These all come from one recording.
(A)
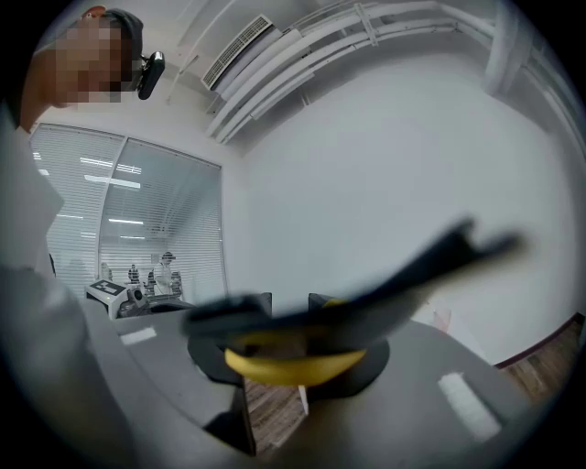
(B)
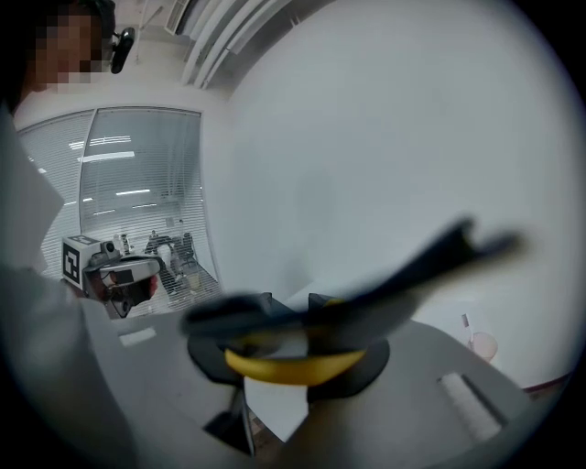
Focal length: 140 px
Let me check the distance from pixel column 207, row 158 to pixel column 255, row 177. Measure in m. 0.548 m
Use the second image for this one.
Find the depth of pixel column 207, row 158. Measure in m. 0.979 m
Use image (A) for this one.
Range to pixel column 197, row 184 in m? 1.087 m
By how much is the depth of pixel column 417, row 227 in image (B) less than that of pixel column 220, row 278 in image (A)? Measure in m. 0.727 m
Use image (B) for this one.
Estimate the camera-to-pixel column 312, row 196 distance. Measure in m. 0.626 m
